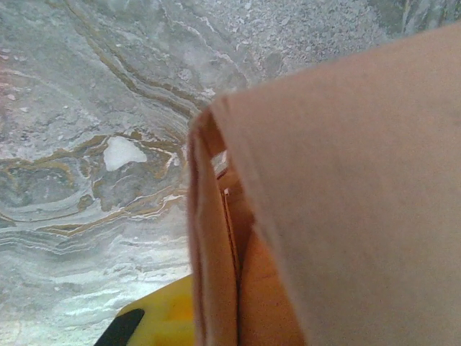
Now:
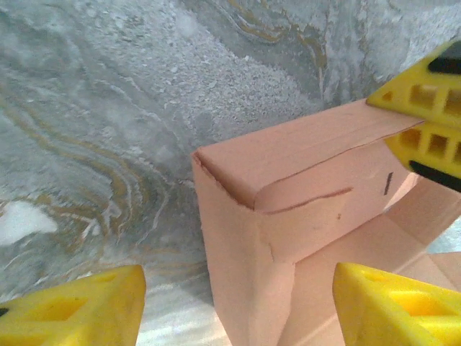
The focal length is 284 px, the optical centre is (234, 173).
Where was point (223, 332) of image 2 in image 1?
hidden
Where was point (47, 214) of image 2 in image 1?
[139, 147]
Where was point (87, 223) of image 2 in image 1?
[169, 155]
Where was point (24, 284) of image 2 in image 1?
[126, 199]
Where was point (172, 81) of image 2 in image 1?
[245, 19]
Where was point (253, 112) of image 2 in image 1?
[323, 51]
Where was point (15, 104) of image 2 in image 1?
[108, 50]
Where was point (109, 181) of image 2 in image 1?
[186, 120]
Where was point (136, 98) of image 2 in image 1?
[210, 39]
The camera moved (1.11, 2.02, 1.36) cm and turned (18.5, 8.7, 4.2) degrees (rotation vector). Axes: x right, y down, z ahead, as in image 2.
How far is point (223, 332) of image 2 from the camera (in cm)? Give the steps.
Match in image 1: hidden, so can't triangulate
Depth ~ 16.3 cm
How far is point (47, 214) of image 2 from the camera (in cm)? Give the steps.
Match in image 1: (139, 147)
Lens distortion: small
Without the rotation = (139, 147) rotated by (-18.5, -8.7, -4.2) degrees = (86, 251)
Shift in x = 86 - 47 = 39 px
Pixels from centre = 86 - 234 = -148 px
Depth = (focal length * move right - pixels from centre * move ahead) / shift = (284 * 1.11 - (-148) * 1.36) / 39 = (315.24 - (-201.28)) / 39 = 516.52 / 39 = 13.2 cm
